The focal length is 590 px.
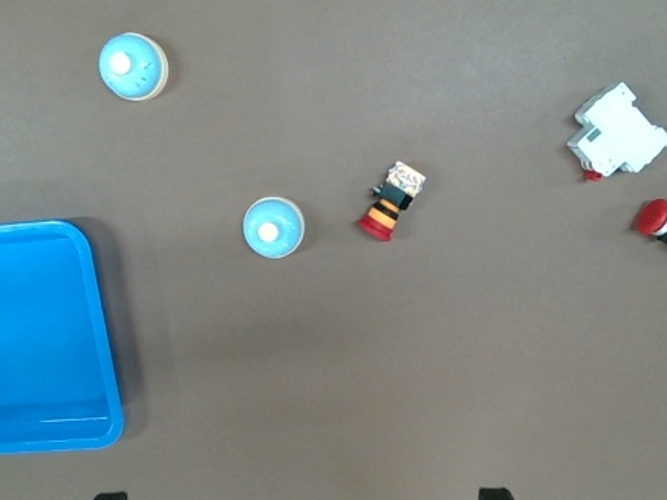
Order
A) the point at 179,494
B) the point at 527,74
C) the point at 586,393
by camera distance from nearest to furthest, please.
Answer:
the point at 527,74 < the point at 586,393 < the point at 179,494

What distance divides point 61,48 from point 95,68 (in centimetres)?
3.9

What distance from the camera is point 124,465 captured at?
2.298 feet

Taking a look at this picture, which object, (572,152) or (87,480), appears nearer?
(572,152)

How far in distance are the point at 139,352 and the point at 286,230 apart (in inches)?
9.20

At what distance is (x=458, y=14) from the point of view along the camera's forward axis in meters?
0.58

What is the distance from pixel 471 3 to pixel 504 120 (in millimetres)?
114

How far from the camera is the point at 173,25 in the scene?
1.986ft

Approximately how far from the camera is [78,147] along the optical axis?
635 millimetres

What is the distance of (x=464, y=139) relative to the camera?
0.60 metres

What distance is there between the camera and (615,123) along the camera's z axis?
1.827ft

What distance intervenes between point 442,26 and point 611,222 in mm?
261

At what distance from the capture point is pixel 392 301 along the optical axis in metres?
0.64

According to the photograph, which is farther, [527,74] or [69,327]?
[69,327]

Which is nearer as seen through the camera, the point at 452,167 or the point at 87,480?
the point at 452,167

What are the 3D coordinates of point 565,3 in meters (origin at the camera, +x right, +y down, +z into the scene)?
(0.221, -0.235, 0.573)

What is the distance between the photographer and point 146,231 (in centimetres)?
64.6

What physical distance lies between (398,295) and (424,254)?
0.05 meters

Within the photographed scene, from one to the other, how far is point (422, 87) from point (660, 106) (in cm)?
23.3

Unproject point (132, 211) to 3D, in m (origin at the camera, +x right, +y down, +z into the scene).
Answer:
(-0.216, -0.041, 0.643)

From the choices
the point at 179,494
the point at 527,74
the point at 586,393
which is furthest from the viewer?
the point at 179,494

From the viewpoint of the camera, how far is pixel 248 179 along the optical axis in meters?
0.63

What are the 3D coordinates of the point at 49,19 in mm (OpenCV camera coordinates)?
(-287, -233, 614)
